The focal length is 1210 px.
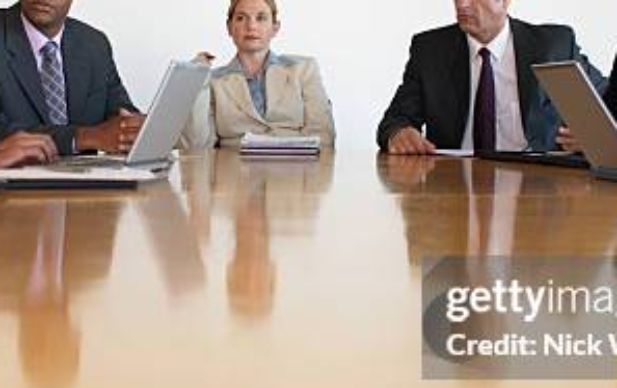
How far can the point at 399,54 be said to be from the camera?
8.15 m

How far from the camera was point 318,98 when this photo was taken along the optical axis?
5774mm

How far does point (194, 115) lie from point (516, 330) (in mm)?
4706

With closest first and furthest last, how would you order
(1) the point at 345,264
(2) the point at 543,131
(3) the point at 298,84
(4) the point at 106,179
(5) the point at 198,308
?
(5) the point at 198,308
(1) the point at 345,264
(4) the point at 106,179
(2) the point at 543,131
(3) the point at 298,84

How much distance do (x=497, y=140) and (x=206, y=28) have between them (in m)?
3.70

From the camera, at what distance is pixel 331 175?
2.74 m

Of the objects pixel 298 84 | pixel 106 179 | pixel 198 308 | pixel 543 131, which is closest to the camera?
pixel 198 308

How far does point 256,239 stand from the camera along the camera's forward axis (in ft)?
4.47

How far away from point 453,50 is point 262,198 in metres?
2.60

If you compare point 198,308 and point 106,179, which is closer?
point 198,308

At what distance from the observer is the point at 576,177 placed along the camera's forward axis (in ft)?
8.61

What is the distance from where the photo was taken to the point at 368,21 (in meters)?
8.08

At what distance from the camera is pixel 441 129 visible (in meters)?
4.47

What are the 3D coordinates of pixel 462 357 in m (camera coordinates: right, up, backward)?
(0.09, -0.09, -0.69)

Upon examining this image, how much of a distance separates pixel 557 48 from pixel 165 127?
2.02 m

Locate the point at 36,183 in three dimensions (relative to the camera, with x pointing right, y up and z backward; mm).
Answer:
(-462, 18, -2054)

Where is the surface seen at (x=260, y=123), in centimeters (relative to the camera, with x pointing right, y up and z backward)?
(-22, 33, -566)

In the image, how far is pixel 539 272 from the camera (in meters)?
1.08

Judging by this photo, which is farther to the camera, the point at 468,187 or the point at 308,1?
the point at 308,1

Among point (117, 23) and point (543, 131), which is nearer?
point (543, 131)

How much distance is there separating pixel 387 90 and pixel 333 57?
0.43 metres

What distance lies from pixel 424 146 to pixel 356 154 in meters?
0.23

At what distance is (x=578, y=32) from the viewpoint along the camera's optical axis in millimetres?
8445
